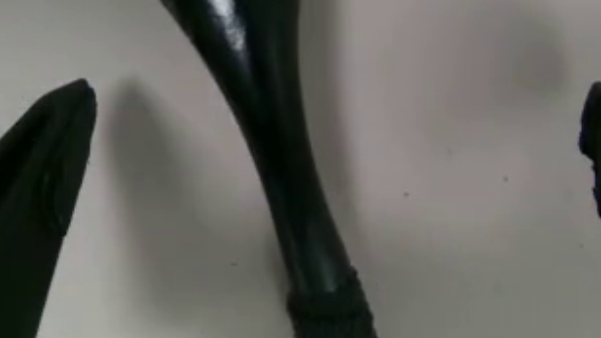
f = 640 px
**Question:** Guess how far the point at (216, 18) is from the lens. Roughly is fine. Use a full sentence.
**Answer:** From the lens, the point at (216, 18) is about 10 centimetres away.

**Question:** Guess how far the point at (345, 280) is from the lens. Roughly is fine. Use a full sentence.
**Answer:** From the lens, the point at (345, 280) is about 12 centimetres away.

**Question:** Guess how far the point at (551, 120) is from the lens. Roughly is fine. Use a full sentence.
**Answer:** From the lens, the point at (551, 120) is about 14 centimetres away.

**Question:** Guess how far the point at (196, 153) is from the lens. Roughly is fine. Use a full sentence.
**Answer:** From the lens, the point at (196, 153) is about 13 centimetres away.

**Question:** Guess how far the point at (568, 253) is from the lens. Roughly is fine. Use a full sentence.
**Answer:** From the lens, the point at (568, 253) is about 14 centimetres away.

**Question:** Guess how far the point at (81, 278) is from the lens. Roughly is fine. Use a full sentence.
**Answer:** From the lens, the point at (81, 278) is about 14 centimetres away.

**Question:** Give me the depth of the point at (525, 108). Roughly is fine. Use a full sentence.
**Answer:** Measured from the camera, the point at (525, 108) is 14 centimetres away.

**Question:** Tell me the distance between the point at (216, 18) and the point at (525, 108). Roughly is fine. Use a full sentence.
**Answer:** The distance separating the point at (216, 18) and the point at (525, 108) is roughly 7 centimetres.

